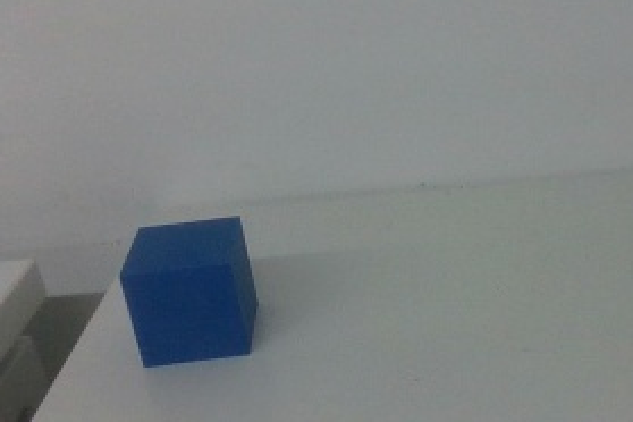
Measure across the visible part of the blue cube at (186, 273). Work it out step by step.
Physical span ≈ 6.9 cm
Edge pixels: (181, 222), (197, 360)
Span in the image = sqrt((197 - 181)^2 + (360 - 222)^2) = 139 px
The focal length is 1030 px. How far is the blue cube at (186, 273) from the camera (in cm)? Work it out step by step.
Depth = focal length * physical span / span in the image = 1030 * 6.9 / 139 = 51.1 cm
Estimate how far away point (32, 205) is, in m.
0.647
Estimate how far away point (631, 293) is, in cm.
50.4
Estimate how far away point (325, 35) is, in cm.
59.7
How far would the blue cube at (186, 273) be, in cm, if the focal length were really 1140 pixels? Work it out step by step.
Depth = focal length * physical span / span in the image = 1140 * 6.9 / 139 = 56.6 cm
